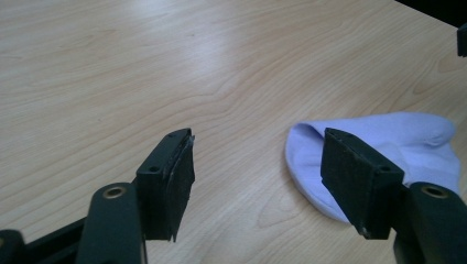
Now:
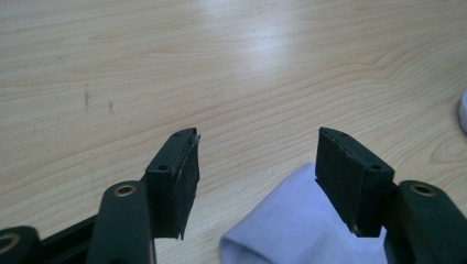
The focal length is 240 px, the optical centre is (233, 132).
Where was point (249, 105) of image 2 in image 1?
[24, 189]
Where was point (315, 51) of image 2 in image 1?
[145, 87]
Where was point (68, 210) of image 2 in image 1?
out of view
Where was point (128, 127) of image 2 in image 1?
out of view
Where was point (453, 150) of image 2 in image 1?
[287, 201]
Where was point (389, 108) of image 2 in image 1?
[220, 154]
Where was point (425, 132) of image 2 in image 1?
[258, 182]
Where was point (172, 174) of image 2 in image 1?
on the gripper
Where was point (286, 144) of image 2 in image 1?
hidden
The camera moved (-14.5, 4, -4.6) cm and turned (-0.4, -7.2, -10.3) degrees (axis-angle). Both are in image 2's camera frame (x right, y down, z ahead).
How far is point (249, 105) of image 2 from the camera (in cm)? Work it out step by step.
Same point in image 1: (24, 189)
Lens distortion: small
Corrected for the turn = (24, 189) rotated by (0.4, 7.2, 10.3) degrees = (66, 150)
Parallax in x = 66 - 249 = -183 px
Pixels from centre = 66 - 233 = -167 px
Depth = (focal length * move right - pixels from centre * move ahead) / parallax = (240 * (-14.5) - (-167) * (-4.6)) / (-183) = (-3480 - 768.2) / (-183) = -4248.2 / (-183) = 23.2 cm
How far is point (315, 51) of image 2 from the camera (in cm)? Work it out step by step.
Same point in image 1: (145, 87)
Lens distortion: small
Corrected for the turn = (145, 87) rotated by (0.4, 7.2, 10.3) degrees = (187, 75)
Parallax in x = 187 - 315 = -128 px
Pixels from centre = 187 - 233 = -46 px
Depth = (focal length * move right - pixels from centre * move ahead) / parallax = (240 * (-14.5) - (-46) * (-4.6)) / (-128) = (-3480 - 211.6) / (-128) = -3691.6 / (-128) = 28.8 cm
